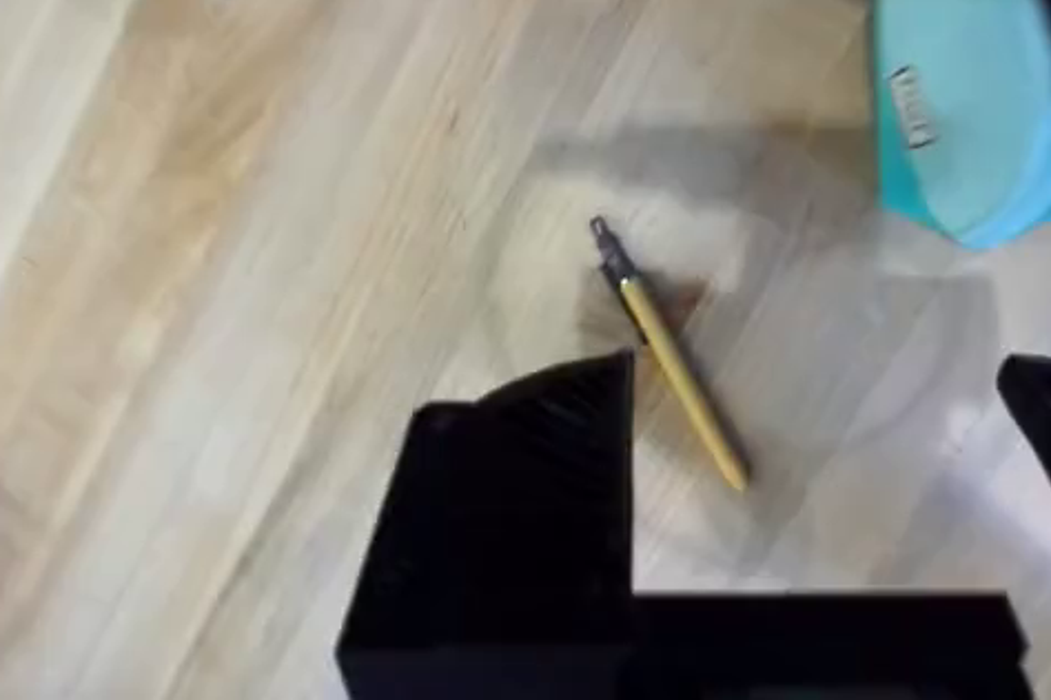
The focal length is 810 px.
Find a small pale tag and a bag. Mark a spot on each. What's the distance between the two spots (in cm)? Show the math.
Small pale tag: pixel (910, 109), depth ≈ 33.2 cm
Bag: pixel (976, 91), depth ≈ 29.8 cm
Difference across the image ≈ 1.3 cm
Depth difference = 33.2 - 29.8 = 3.4 cm
Total distance = √(difference across the image² + depth difference²) = √(1.3² + 3.4²) = 3.6 cm
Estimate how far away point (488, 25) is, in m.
0.388
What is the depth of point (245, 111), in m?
0.404
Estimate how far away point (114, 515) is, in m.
0.427
